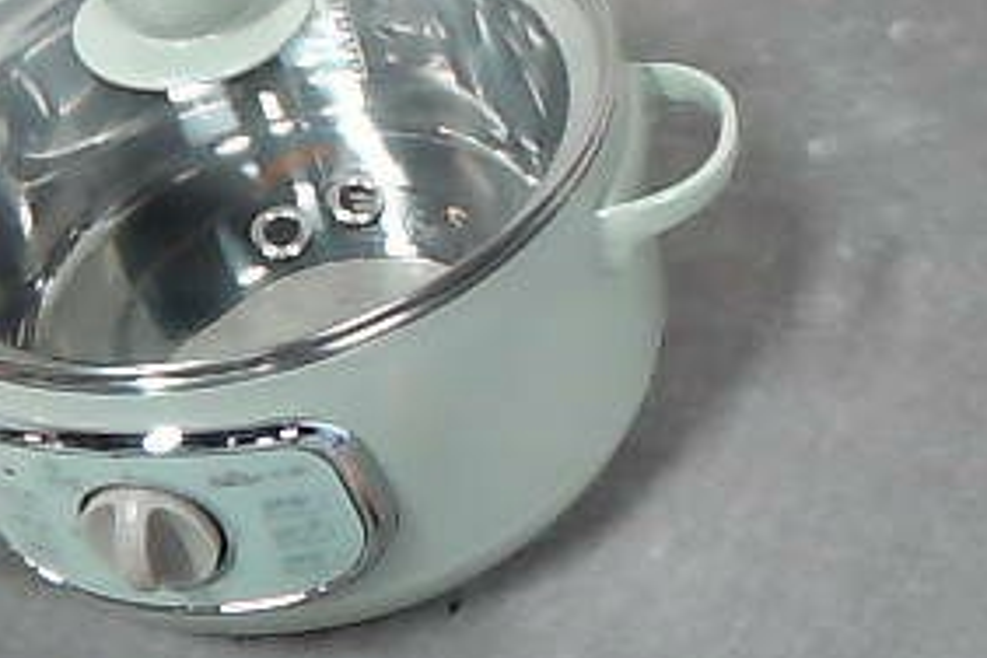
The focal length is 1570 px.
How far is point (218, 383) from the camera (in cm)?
40.0
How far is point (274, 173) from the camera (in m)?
0.55
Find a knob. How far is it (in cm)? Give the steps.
Position in the image: (159, 537)
Edges: (85, 537), (222, 537)
Apparent size = 222 - 85 = 137 px
Physical size: about 3.9 cm
Depth = focal length * physical size / apparent size = 1570 * 3.9 / 137 = 44.7 cm
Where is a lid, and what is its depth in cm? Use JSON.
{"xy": [236, 124], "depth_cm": 53.4}
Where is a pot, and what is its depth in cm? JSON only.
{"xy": [243, 222], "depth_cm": 54.9}
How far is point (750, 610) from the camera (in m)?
0.50
